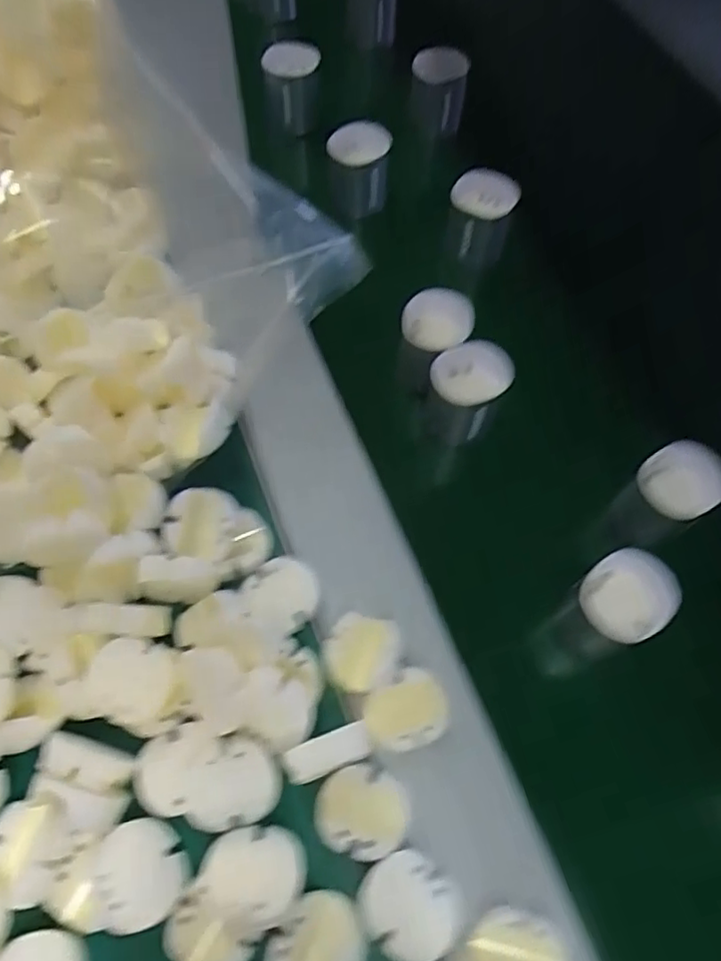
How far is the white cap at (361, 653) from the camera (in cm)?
22.2
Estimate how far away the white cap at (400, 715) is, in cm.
21.6
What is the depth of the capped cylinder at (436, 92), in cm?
36.6
